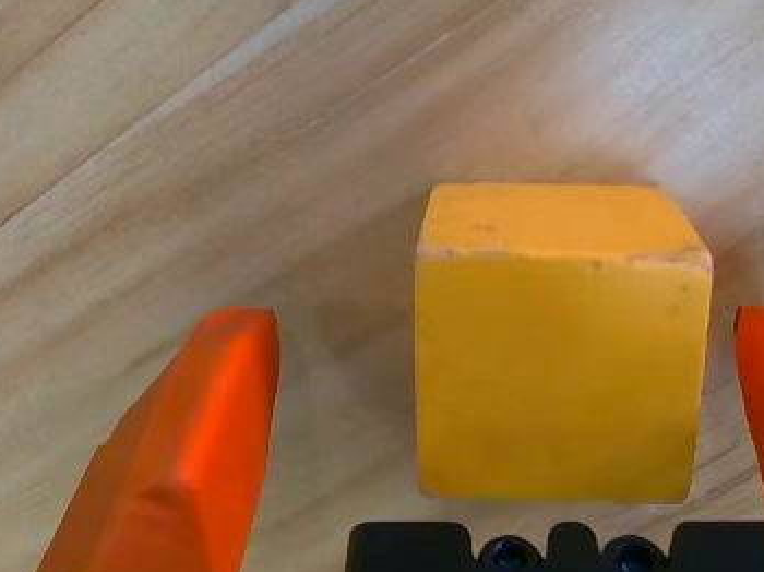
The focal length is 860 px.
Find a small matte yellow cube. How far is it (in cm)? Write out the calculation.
Position in the image: (559, 343)
Opposite edges: (416, 340), (707, 344)
Size in the image = √((707 - 416)² + (344 - 340)²) = 291 px
True size ≈ 4.0 cm
Distance from the camera = focal length × true size / size in the image = 860 × 4.0 / 291 = 11.8 cm
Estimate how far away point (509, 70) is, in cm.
14.4
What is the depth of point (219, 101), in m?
0.15
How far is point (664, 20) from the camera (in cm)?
14.0
